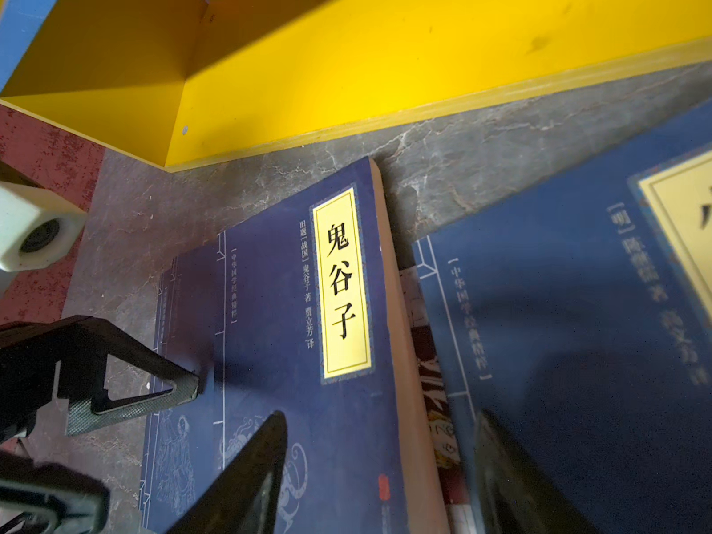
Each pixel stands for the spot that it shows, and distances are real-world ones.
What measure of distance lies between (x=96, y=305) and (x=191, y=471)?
1.084 feet

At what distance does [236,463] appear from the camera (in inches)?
3.04

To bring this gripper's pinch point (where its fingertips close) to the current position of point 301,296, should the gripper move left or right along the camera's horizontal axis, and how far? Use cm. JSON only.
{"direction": "left", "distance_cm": 3.6}

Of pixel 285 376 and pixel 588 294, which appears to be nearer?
pixel 588 294

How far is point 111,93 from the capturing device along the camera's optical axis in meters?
0.30

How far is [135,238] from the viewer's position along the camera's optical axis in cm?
39.2

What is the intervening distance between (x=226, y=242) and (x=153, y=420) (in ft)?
0.48

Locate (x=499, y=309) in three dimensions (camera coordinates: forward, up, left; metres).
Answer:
(0.116, -0.016, -0.058)

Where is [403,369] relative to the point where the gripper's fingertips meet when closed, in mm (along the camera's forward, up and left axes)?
(33, 7, -15)

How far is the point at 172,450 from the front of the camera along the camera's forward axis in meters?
0.22

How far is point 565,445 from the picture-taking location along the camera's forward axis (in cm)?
9.7

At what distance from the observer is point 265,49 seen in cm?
26.3

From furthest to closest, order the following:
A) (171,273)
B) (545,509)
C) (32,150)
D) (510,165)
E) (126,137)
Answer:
1. (32,150)
2. (126,137)
3. (171,273)
4. (510,165)
5. (545,509)

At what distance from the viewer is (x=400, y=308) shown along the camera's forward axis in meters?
0.14

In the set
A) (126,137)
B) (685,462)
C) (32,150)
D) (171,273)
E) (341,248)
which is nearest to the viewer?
(685,462)

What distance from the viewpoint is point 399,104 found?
170 mm

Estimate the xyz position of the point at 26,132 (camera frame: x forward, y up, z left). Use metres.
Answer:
(0.508, 0.201, 0.521)

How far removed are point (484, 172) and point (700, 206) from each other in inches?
3.06

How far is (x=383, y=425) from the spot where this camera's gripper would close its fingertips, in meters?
0.03

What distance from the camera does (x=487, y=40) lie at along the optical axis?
143 mm

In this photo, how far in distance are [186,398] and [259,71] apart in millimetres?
249

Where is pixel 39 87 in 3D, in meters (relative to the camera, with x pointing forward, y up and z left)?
(0.266, 0.141, 0.263)

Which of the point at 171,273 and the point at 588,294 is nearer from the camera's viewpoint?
the point at 588,294

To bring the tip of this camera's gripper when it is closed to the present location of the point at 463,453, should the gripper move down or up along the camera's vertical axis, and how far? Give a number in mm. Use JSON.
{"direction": "down", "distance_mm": 21}

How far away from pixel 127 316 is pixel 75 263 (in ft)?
0.81

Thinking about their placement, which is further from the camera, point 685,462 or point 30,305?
point 30,305

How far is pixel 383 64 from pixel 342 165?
0.205ft
